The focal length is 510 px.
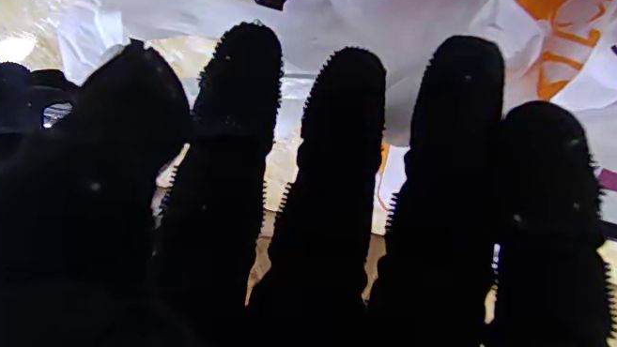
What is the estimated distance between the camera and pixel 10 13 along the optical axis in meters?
0.487

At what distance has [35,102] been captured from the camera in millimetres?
241

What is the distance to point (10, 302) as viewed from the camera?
0.059 metres

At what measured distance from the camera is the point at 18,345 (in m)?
0.056

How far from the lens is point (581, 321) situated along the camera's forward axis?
0.100 meters

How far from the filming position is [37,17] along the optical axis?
466 millimetres
